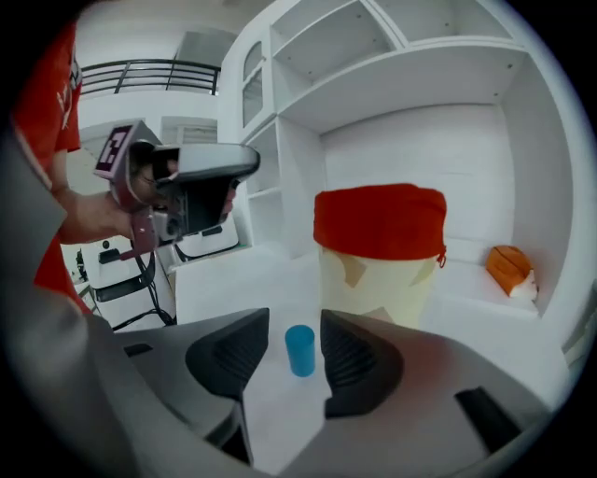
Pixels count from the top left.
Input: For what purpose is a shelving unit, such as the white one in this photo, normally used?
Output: Storing or displaying items
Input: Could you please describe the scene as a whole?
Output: A gripper with dark, ridged fingers extends over a white surface in front of a white shelving unit, with a blue cylinder between the fingers. Beyond it stand a cream-coloured container with a red upper band and, to the right, a small orange and white item. On the left, a person in red clothing holds another device, and a dark railing is visible in the background.
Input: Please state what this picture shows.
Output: The picture shows a wide-angle view from a gripper facing a white shelving unit, with a small blue cylinder between its jaws and a red-topped, cream-coloured container behind it.
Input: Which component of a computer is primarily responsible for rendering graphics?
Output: The graphics processing unit (GPU)
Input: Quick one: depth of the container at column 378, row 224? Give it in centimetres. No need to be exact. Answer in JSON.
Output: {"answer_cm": 12}
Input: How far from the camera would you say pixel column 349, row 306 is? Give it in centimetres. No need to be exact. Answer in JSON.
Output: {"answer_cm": 15}
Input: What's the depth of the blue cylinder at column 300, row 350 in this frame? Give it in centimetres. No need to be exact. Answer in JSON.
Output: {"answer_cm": 11}
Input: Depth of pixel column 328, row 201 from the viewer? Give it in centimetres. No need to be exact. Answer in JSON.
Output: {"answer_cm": 15}
